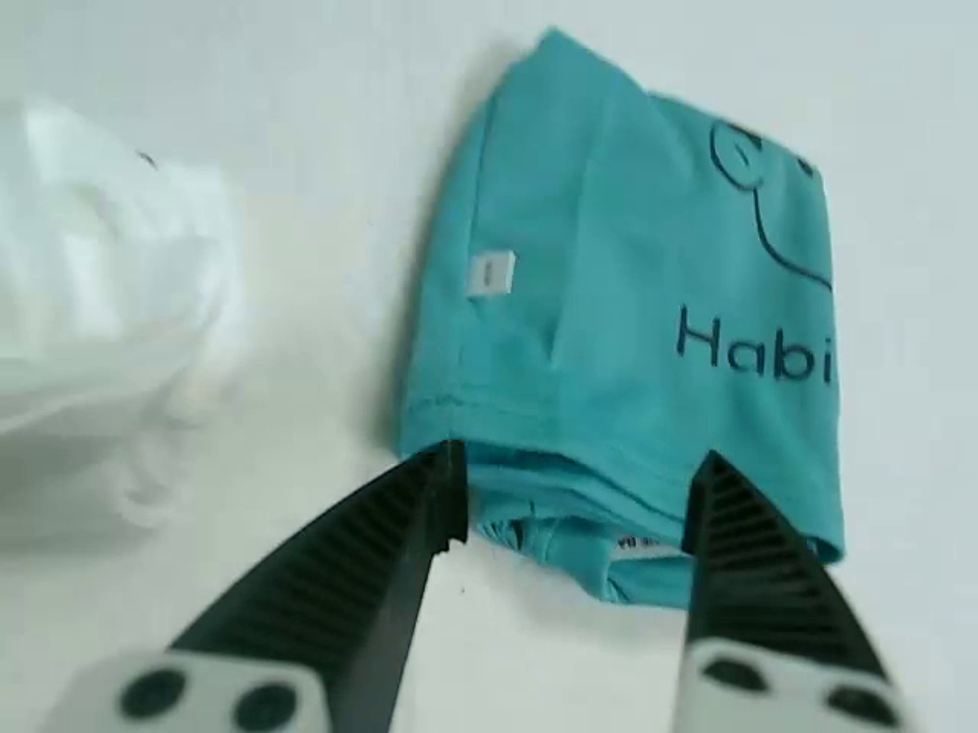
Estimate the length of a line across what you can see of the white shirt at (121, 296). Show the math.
True size ~ 11.5 cm
Edge pixels: (121, 144), (121, 535)
Size in the image = 535 - 144 = 391 px
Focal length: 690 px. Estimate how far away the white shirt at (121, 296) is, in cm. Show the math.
Distance = focal length * true size / size in the image = 690 * 11.5 / 391 = 20.3 cm
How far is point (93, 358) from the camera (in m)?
0.198
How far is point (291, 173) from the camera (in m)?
0.220
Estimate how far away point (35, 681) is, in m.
0.182
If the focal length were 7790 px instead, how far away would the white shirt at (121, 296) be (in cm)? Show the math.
Distance = focal length * true size / size in the image = 7790 * 11.5 / 391 = 229.1 cm
